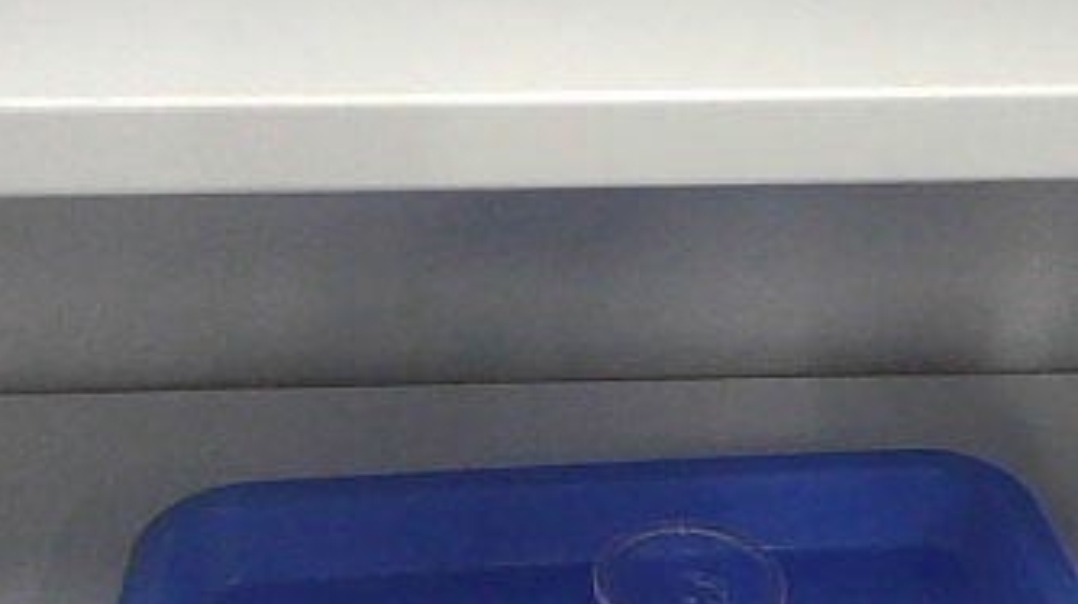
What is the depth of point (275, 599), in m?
0.588
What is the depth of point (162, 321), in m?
0.718
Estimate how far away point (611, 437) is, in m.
0.689
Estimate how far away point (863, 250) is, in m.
0.720
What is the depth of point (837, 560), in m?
0.608
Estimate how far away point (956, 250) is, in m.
0.722
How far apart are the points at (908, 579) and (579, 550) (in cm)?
12.5
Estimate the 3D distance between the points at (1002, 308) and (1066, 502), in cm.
11.1
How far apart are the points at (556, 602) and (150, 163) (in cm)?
33.5
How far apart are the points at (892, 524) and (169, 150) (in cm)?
39.2
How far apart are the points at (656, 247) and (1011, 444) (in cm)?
17.8
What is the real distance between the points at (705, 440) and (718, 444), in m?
0.006
